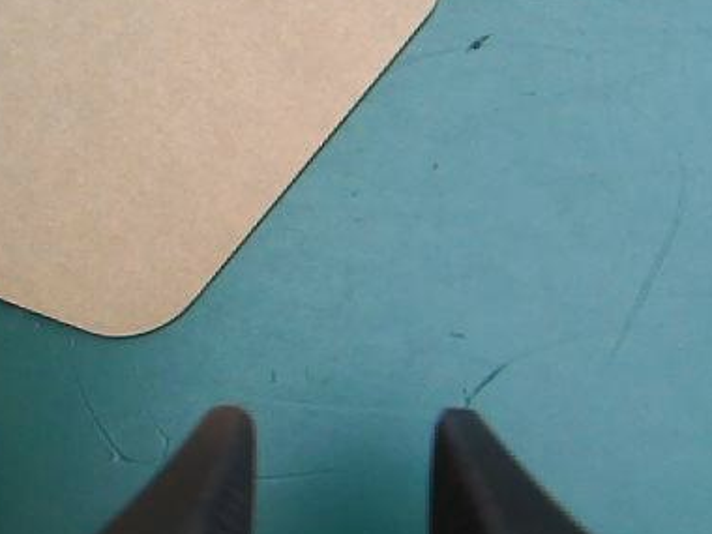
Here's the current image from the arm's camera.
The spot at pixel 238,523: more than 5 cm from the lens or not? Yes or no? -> yes
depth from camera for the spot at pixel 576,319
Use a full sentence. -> The distance between the lens and the spot at pixel 576,319 is 20 cm.
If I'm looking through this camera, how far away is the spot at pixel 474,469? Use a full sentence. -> The depth of the spot at pixel 474,469 is 10 cm.
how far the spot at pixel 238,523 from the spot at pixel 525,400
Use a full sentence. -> The straight-line distance between the spot at pixel 238,523 and the spot at pixel 525,400 is 10 cm.
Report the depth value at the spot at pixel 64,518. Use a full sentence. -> From where the picture was taken, the spot at pixel 64,518 is about 19 cm away.
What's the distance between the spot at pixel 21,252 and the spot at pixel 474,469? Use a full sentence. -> The distance of the spot at pixel 21,252 from the spot at pixel 474,469 is about 13 cm.
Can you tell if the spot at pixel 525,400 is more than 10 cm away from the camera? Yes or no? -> yes
